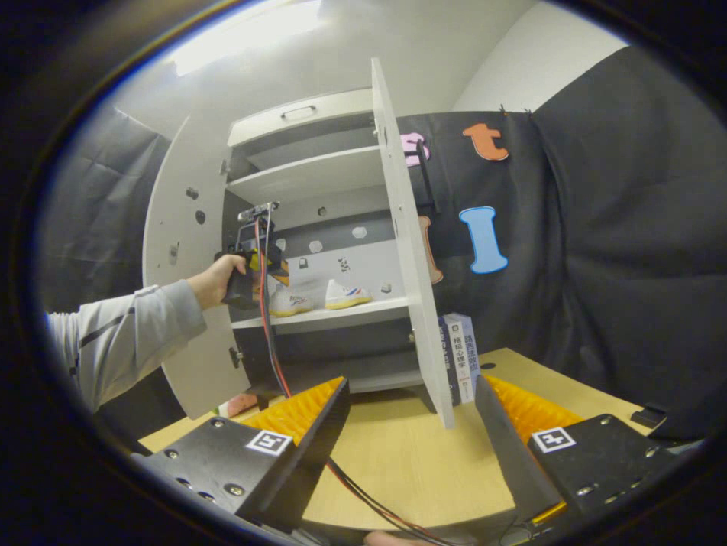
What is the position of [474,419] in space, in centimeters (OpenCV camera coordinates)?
(25.6, 41.8, 46.0)

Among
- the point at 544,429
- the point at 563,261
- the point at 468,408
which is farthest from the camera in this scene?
the point at 563,261

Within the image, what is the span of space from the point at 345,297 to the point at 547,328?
3.100 ft

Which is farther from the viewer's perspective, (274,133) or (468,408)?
(274,133)

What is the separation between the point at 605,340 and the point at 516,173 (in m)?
0.937

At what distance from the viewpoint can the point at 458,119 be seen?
3.169ft

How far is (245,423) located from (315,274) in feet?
2.554

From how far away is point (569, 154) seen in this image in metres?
0.683

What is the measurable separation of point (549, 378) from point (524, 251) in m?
0.600

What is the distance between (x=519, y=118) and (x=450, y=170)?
23.68 inches

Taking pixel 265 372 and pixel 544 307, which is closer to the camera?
pixel 265 372

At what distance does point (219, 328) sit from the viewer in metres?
0.512

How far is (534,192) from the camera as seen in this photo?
831mm

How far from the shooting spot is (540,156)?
2.718ft

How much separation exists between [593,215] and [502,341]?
742 millimetres

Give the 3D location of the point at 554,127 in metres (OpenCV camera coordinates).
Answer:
(0.873, -0.846, 0.710)

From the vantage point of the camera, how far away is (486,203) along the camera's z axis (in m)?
0.906

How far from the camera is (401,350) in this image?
2.590ft

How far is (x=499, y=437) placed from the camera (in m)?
0.076

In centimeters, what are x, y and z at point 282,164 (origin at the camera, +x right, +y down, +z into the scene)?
(-33.4, -46.5, 82.6)

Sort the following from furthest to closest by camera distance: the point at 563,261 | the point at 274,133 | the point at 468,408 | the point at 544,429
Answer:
the point at 563,261 > the point at 274,133 > the point at 468,408 > the point at 544,429

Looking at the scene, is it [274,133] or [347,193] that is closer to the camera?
[274,133]

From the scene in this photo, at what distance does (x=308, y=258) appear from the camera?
2.802 feet
